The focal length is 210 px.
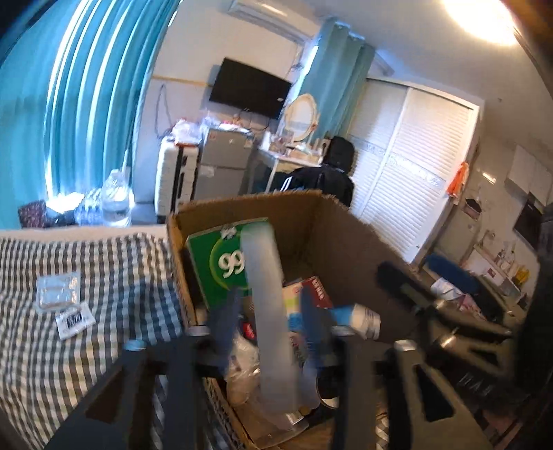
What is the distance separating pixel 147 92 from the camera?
4.019ft

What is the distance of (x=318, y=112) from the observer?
1970mm

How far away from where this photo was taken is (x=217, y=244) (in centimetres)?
20.4

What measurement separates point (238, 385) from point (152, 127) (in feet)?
6.270

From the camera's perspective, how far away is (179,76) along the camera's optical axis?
1273mm

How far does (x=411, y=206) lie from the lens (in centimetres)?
175.6

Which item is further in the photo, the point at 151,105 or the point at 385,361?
the point at 151,105

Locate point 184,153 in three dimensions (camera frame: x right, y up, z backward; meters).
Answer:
(-0.602, 0.584, -1.349)

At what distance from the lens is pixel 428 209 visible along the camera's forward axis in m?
1.621

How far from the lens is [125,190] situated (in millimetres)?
1192

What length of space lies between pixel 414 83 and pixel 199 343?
104.12 inches

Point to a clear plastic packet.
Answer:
(59, 293)

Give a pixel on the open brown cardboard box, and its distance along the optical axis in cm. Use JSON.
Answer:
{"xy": [349, 235], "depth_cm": 28.1}

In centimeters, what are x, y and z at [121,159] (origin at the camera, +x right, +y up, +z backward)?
(-130.4, 67.1, -146.3)

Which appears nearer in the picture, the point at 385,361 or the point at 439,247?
the point at 385,361

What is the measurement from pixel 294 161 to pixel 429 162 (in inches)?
52.76

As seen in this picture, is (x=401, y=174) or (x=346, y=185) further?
(x=401, y=174)

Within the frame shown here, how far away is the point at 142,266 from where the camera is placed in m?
0.295

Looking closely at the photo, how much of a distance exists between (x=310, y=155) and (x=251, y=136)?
0.743 m
